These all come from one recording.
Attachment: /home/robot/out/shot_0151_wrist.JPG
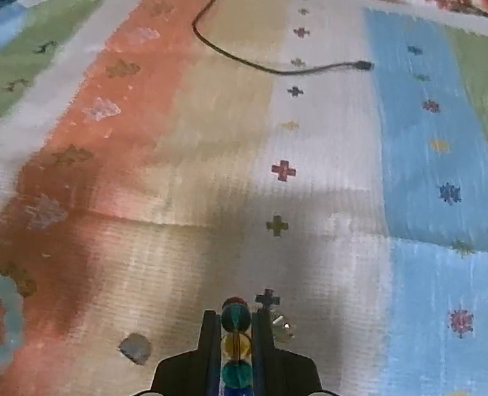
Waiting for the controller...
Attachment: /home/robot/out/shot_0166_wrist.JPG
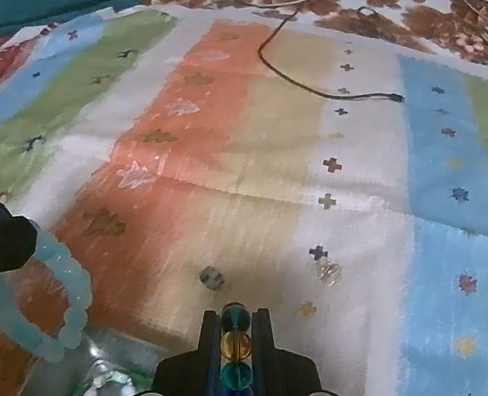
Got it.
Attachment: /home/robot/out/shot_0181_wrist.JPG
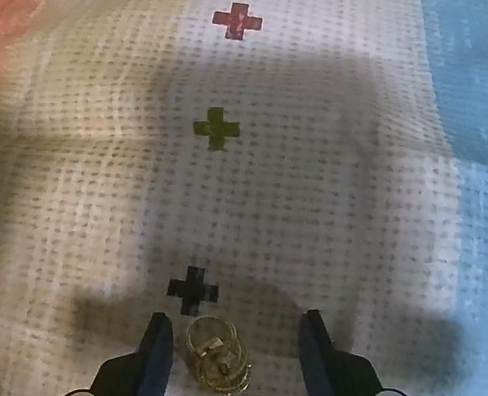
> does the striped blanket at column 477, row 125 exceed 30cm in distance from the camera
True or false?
False.
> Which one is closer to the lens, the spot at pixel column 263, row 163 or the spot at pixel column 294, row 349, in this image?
Closer: the spot at pixel column 294, row 349
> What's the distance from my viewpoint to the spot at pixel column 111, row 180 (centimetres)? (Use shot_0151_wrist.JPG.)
About 33.1cm.
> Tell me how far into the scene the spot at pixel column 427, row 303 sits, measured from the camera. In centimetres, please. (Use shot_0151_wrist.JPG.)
Roughly 25.5cm from the viewpoint.
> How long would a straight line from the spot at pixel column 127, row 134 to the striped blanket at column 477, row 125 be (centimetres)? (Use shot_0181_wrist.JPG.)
Roughly 13.3cm in a straight line.
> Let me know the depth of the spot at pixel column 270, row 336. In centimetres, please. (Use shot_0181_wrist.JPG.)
About 11.8cm.
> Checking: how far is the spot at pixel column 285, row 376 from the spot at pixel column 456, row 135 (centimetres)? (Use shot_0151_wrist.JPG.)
I'd say 35.5cm.
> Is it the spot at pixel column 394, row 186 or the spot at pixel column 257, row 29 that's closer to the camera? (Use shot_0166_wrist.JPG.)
The spot at pixel column 394, row 186, I think.
